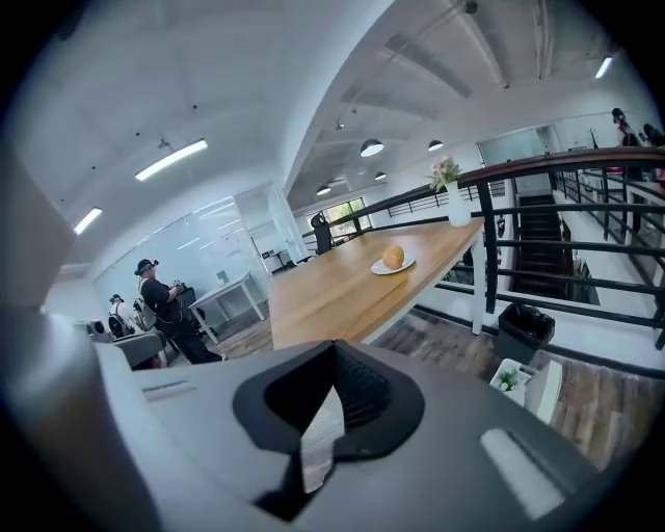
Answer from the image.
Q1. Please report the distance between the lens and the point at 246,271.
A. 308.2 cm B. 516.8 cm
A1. A

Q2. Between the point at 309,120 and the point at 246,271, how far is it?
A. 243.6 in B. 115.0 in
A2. B

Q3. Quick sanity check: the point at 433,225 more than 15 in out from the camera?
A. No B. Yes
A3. B

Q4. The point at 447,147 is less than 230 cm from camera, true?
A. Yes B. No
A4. B

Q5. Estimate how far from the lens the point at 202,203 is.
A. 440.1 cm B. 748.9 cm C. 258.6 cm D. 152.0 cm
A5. C

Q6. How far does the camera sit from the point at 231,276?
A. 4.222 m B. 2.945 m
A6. B

